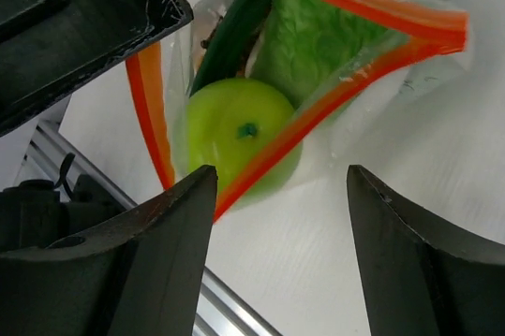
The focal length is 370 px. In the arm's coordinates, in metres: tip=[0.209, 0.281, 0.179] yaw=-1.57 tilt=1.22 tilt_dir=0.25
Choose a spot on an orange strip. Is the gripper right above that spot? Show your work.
Orange strip: pixel (143, 67)
Spot straight below the gripper: (401, 198)
Offset right in the picture ≈ -0.031 m
Offset up in the picture ≈ 0.036 m
Picture right, in the arm's axes = (cos(yaw), sin(yaw)) = (cos(-1.57), sin(-1.57)) = (0.001, -1.000)
Picture up, in the arm's axes = (-sin(yaw), cos(yaw)) = (1.000, 0.001)
Move = offset right × picture right + offset up × picture up = -0.031 × (0.001, -1.000) + 0.036 × (1.000, 0.001) = (0.036, 0.031) m
Goal = tip + move = (0.209, 0.281) + (0.036, 0.031) = (0.245, 0.312) m
Distance to move = √(0.036² + 0.031²) = 0.048 m
Lined up (within 0.02 m)? 0.048 ≥ 0.02, so no
